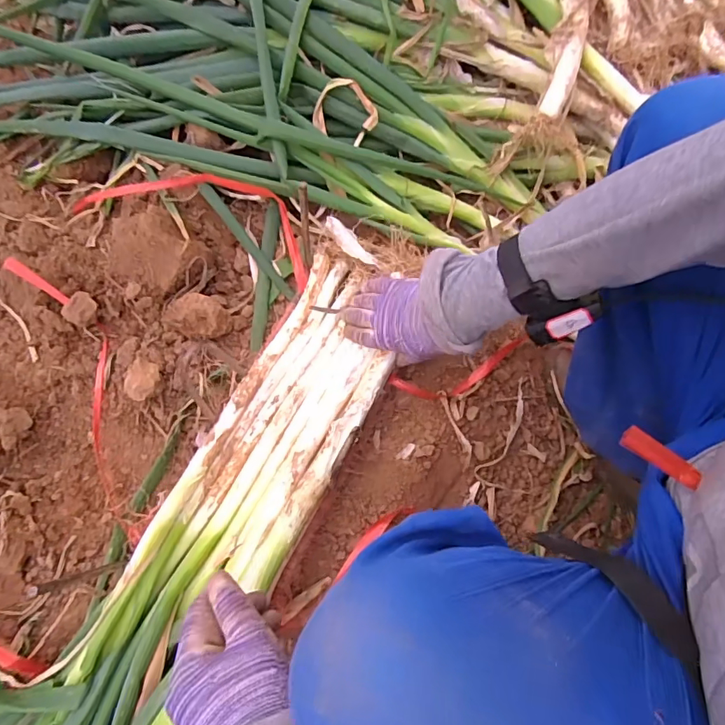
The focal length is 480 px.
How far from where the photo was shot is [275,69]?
0.707 m

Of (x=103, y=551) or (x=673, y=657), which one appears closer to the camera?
(x=673, y=657)

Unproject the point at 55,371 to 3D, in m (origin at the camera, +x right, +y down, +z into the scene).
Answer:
(-0.412, 0.011, 0.639)

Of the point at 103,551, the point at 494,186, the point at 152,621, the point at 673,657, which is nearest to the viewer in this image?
the point at 673,657

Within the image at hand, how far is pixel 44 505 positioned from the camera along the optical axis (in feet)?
1.987

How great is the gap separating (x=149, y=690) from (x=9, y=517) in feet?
0.947

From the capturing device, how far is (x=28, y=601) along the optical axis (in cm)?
57.5

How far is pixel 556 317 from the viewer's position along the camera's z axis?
436 mm

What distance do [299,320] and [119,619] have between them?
0.399m

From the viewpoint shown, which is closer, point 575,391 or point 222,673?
point 222,673

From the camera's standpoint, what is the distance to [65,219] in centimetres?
70.5

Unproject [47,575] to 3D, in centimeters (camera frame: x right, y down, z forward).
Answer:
(-38.4, 25.9, 58.2)

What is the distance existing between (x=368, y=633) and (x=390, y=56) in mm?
759

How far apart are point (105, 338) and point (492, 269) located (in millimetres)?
518

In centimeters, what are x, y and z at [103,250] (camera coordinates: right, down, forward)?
(-35.0, -15.2, 64.6)

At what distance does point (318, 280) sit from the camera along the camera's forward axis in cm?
65.7

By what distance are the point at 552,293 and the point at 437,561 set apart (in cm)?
24.3

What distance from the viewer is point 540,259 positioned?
38.1 cm

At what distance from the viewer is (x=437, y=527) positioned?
0.316 m

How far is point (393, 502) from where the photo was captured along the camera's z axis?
60.9cm

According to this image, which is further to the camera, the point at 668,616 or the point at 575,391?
the point at 575,391

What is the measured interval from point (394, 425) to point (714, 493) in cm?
37.9

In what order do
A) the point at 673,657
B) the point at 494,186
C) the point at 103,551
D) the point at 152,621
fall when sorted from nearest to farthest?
the point at 673,657, the point at 152,621, the point at 103,551, the point at 494,186
